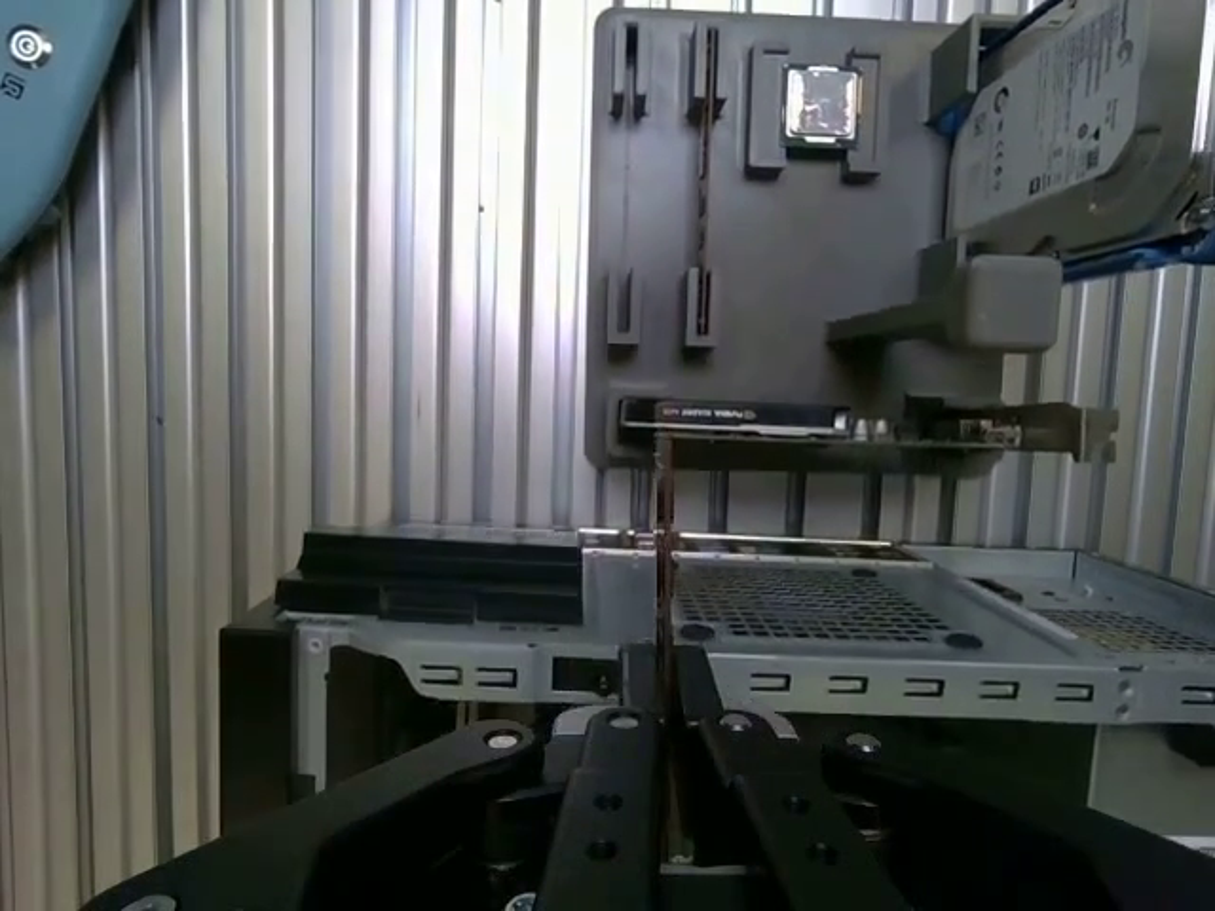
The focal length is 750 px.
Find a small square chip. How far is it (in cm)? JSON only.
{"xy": [821, 99], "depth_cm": 34.0}
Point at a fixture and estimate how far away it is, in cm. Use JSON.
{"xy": [760, 249], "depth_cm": 35.8}
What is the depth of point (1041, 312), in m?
0.228
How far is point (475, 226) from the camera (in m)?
0.360
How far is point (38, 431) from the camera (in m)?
0.362
